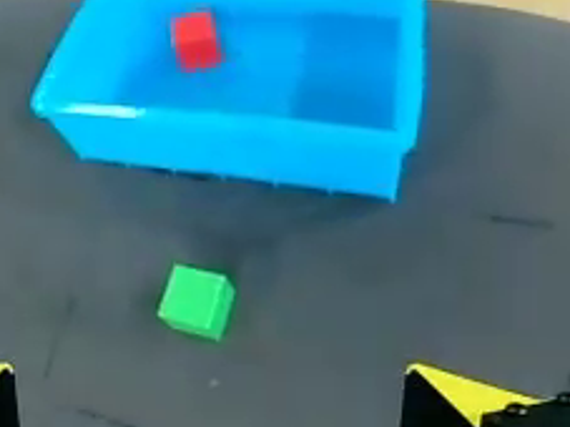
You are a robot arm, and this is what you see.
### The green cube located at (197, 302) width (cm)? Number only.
4

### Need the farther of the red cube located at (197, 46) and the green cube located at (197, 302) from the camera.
red cube

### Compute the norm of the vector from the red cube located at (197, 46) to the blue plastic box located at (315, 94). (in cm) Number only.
9

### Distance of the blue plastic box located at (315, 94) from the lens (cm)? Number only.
36

